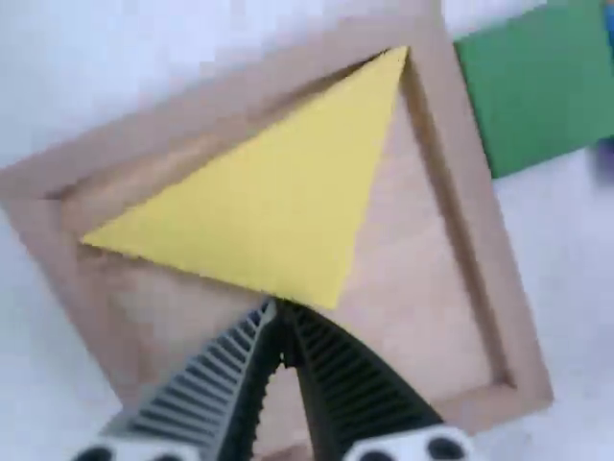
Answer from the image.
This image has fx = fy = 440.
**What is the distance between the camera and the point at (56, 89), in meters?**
0.11 m

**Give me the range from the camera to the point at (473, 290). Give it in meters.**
0.12 m

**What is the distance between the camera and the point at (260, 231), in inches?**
4 in

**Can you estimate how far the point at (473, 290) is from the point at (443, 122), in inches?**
2 in

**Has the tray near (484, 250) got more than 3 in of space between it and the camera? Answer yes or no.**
yes

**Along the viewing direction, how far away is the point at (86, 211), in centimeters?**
11 cm

